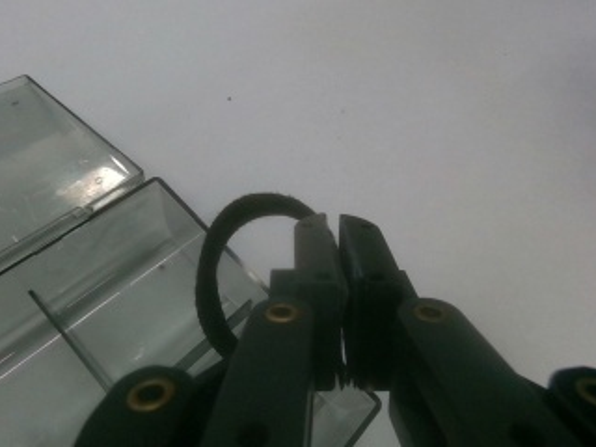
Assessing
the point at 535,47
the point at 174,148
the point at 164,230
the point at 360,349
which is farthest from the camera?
the point at 535,47

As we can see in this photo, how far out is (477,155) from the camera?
0.886 ft

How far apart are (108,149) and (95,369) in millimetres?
115

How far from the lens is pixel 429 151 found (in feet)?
0.862

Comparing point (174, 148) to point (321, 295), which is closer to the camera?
point (321, 295)

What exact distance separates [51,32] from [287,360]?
0.282 m

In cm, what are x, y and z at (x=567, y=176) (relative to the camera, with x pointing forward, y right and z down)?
(27.7, 18.5, -3.3)

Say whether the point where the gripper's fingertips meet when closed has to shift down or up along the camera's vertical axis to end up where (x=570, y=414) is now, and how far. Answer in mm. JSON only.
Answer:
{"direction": "down", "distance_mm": 18}

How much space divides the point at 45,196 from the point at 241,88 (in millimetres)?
130

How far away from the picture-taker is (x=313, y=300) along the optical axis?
79mm

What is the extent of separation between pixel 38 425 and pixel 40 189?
0.109 meters

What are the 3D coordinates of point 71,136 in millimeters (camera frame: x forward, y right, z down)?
(216, -122, -47)

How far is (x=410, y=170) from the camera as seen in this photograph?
0.252 meters

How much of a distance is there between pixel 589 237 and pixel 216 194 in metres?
0.231

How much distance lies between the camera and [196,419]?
0.058 m

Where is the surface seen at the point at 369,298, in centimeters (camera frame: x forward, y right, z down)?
(7.9, 1.4, 1.5)

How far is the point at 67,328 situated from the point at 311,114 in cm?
18.0

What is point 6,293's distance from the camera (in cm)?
14.7

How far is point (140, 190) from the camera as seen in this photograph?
16.1 cm

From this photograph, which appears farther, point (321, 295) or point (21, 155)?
point (21, 155)

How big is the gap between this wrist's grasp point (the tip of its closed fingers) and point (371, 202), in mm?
127

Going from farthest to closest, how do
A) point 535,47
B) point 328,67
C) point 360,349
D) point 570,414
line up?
1. point 535,47
2. point 328,67
3. point 360,349
4. point 570,414

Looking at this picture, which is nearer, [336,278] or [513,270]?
[336,278]

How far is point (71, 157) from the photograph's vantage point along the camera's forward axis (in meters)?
0.210

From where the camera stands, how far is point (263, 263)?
0.664ft

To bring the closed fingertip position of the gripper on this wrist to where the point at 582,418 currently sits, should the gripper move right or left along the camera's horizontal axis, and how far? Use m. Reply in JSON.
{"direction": "right", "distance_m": 0.029}

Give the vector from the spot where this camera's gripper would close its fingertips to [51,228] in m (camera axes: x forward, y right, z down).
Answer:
(0.035, -0.101, -0.006)
